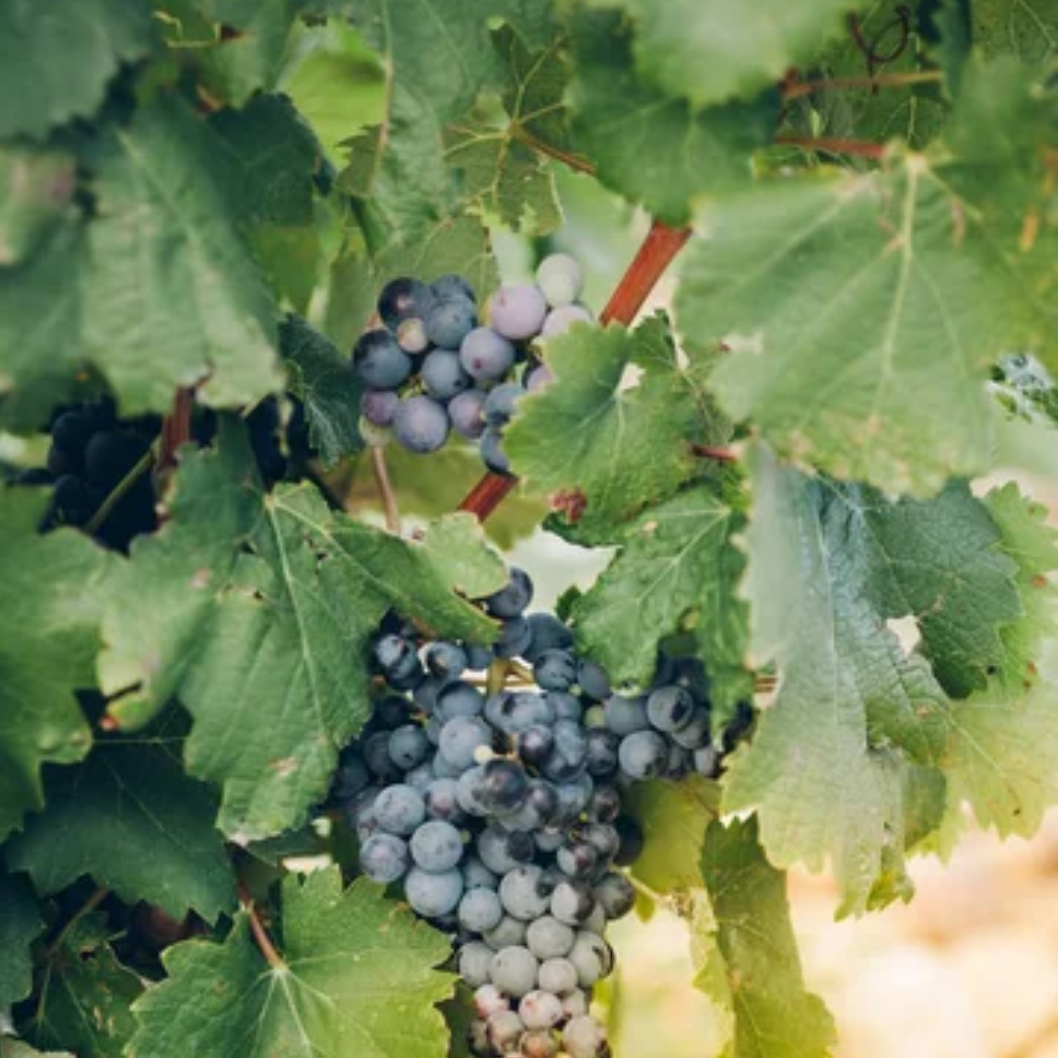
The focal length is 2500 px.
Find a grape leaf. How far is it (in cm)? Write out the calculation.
Pixel: (862, 664)
Edge pixels: (844, 906), (891, 505)
Size in pixels = √((891 - 844)² + (906 - 505)²) = 404 px
True size ≈ 12.1 cm
Distance from the camera = focal length · true size / size in pixels = 2500 · 12.1 / 404 = 74.9 cm
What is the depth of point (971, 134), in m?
0.666
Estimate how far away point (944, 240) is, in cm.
67.5
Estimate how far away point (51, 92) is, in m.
0.640
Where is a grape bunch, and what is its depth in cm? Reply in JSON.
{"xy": [520, 823], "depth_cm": 76.5}
